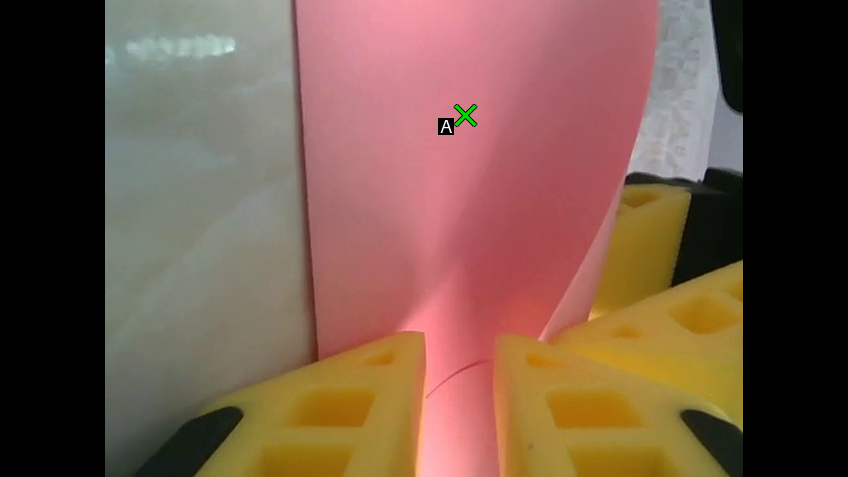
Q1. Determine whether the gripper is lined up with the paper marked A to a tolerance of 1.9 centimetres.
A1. No

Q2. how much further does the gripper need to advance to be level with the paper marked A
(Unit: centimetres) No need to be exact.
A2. 3 centimetres

